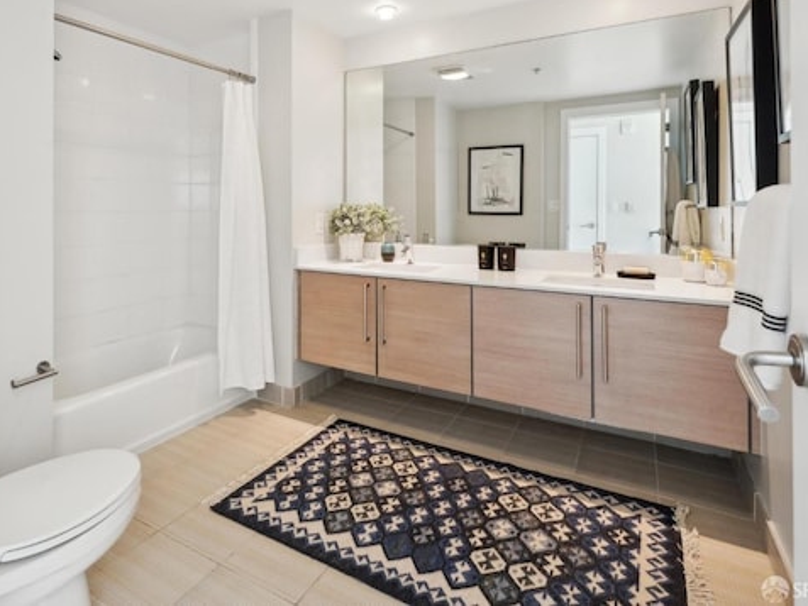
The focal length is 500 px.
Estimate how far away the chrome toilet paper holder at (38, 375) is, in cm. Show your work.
Opposite edges: (10, 387), (55, 368)
Actual span ≈ 17.2 cm
Apparent span = √((55 - 10)² + (387 - 368)²) = 49 px
Distance from the camera = focal length · actual span / apparent span = 500 · 17.2 / 49 = 175.5 cm
